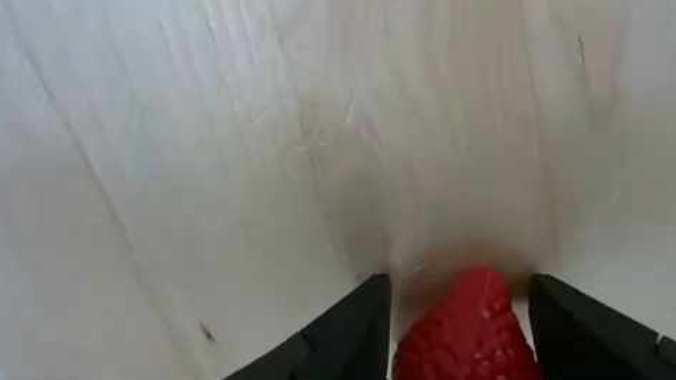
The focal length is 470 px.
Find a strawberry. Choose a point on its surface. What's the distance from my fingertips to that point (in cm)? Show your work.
Where the fingertips would meet: pixel (448, 295), depth ≈ 11.0 cm
Strawberry: pixel (466, 360), depth ≈ 8.8 cm
Ahead = object depth − fingertip depth = 8.8 − 11.0 = -2.2 cm
Right of the fingertips ≈ 0.1 cm
Down from the fingertips ≈ 0.9 cm
Straight-line distance = √(ahead² + right² + down²) = √((-2.2)² + 0.1² + 0.9²) = 2.4 cm
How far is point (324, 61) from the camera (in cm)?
8.6
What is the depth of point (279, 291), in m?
0.102
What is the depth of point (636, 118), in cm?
9.2
